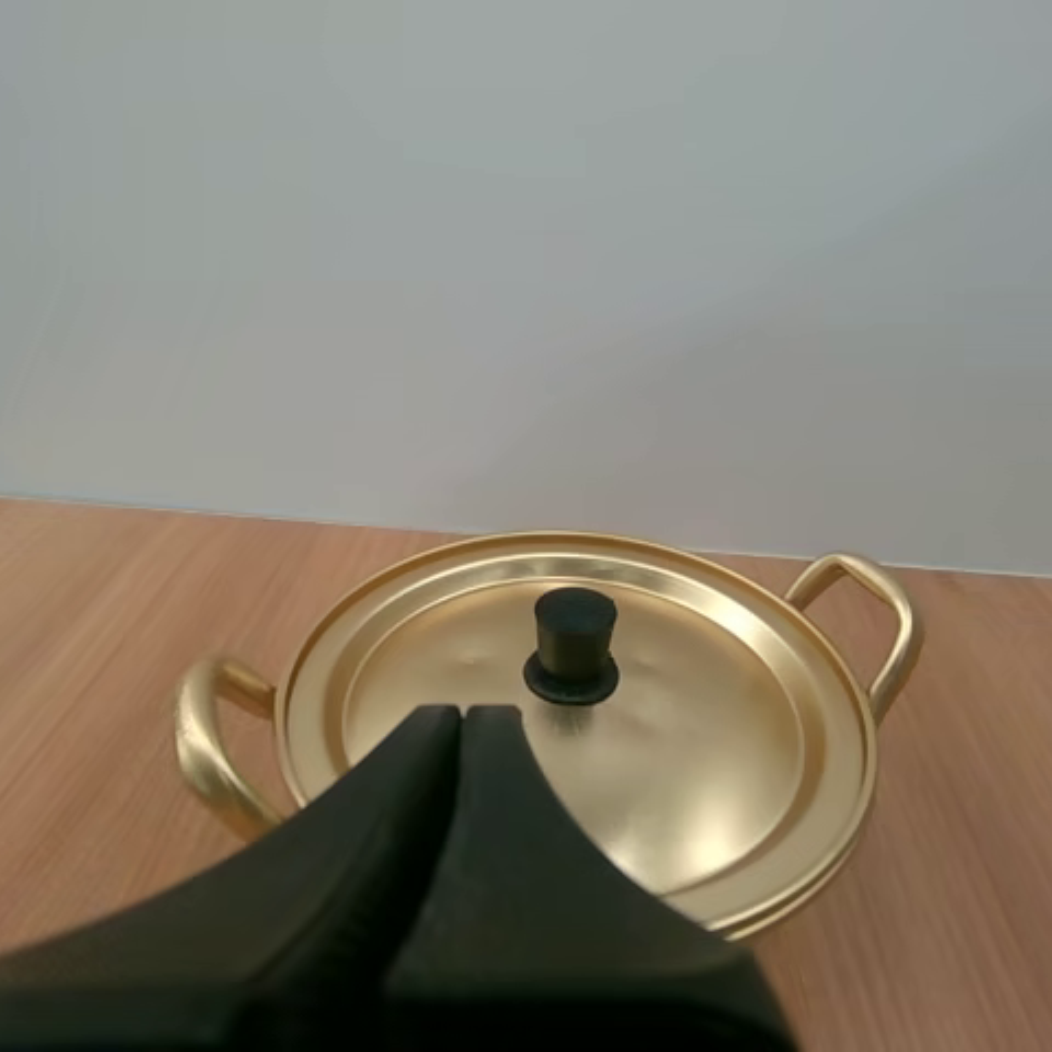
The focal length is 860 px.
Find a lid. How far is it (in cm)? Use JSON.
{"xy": [702, 728], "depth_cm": 21.5}
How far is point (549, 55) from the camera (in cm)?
32.9
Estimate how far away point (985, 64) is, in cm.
32.6
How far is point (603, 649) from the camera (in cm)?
21.7
